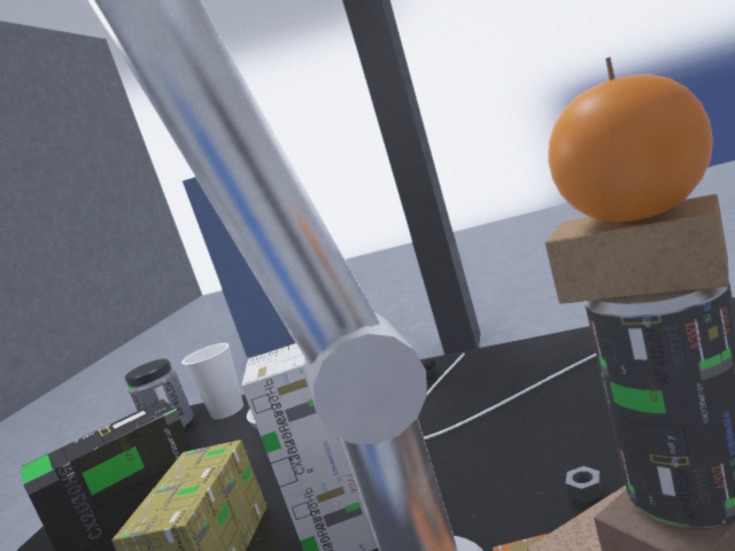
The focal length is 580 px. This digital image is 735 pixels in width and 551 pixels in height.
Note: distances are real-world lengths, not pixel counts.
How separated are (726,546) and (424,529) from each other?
16.1 centimetres

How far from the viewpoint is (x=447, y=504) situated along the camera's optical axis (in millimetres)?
509

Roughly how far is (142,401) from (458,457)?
1.605 feet

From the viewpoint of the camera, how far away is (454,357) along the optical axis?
0.820m

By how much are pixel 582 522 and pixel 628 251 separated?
0.643ft

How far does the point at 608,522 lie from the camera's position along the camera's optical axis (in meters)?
0.306

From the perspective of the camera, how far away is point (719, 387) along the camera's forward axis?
0.852 feet

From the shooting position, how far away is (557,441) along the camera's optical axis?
548 millimetres

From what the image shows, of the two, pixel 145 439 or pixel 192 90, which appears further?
pixel 145 439

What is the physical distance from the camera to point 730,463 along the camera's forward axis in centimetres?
26.8

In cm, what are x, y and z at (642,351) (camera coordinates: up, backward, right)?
(-3.5, -26.3, 12.7)

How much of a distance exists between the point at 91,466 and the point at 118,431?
0.150ft

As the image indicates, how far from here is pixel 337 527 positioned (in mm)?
473

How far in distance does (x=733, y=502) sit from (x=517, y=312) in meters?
2.465

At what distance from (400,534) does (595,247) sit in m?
0.209

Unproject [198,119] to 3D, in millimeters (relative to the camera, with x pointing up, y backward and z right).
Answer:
(78, -294, -85)

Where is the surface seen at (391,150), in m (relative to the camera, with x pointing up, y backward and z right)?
(0.471, -2.192, 0.091)

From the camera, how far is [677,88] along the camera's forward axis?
0.241 meters

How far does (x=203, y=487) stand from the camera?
0.508 meters
